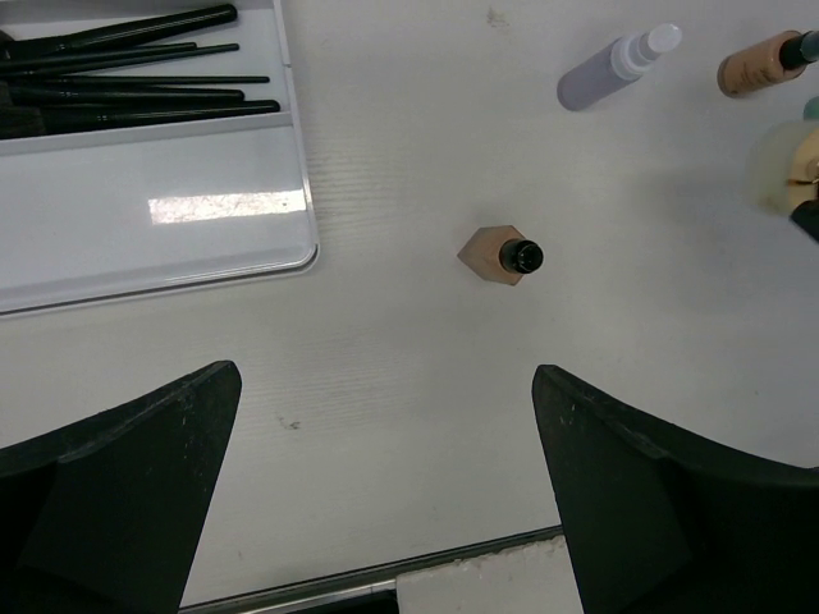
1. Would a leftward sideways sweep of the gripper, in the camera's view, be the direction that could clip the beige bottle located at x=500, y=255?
no
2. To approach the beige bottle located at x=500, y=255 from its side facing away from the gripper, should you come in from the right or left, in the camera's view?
right
